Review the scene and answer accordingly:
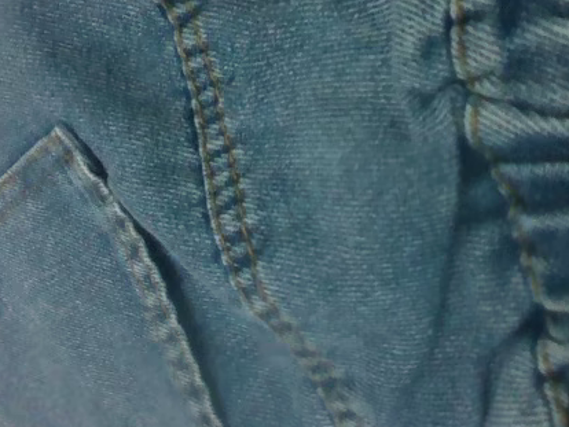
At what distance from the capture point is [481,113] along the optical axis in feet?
0.408

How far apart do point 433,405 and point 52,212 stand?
0.106 meters

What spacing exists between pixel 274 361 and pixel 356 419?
22 mm

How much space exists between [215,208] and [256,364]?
3.7 centimetres

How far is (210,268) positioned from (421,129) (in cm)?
5.7

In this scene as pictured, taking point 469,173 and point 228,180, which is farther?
point 228,180

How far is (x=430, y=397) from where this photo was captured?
14.8 cm

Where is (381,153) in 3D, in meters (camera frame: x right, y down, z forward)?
(0.016, -0.010, 0.137)

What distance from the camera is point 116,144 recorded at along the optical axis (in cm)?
18.0

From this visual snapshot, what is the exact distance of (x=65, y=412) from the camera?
23.4 cm

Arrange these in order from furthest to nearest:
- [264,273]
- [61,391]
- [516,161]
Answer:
[61,391], [264,273], [516,161]

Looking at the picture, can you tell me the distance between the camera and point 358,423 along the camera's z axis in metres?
0.164

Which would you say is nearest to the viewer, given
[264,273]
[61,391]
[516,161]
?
[516,161]

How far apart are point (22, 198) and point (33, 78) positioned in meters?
0.034

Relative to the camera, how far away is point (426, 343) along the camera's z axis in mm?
145

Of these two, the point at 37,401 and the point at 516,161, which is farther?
the point at 37,401

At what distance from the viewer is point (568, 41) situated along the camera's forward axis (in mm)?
115

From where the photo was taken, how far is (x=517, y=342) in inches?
5.26

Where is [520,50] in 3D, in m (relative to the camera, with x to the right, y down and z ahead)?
(0.034, -0.024, 0.119)

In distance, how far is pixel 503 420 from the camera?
0.454 feet

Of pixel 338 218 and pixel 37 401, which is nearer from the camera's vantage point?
pixel 338 218

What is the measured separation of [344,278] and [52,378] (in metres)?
0.116

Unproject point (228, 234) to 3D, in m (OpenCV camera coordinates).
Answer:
(-0.011, 0.004, 0.163)
